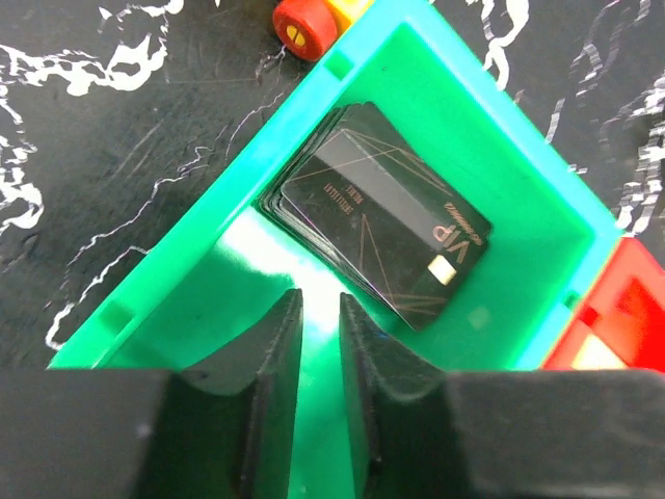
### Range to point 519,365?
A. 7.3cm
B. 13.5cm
B

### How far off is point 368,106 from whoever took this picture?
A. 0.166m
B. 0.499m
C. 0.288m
A

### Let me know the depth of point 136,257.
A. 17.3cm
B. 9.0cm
A

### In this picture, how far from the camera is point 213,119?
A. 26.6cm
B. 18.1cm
B

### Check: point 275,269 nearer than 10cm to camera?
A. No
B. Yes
A

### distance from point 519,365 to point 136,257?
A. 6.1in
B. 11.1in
A

